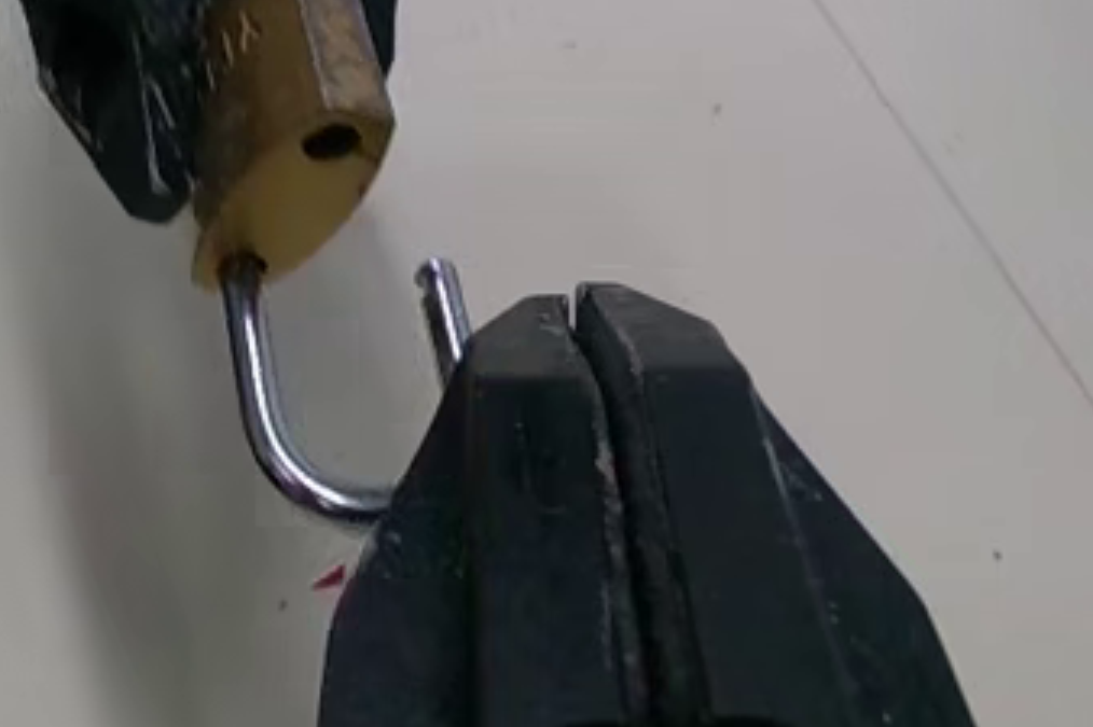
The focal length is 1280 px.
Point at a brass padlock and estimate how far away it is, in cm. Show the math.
Position in the image: (292, 134)
Edges: (204, 92), (388, 103)
Size in the image = √((388 - 204)² + (103 - 92)²) = 184 px
Actual size ≈ 1.5 cm
Distance = focal length · actual size / size in the image = 1280 · 1.5 / 184 = 10.4 cm
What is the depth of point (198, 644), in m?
0.20
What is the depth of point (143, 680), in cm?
19.8
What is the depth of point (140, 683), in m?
0.20
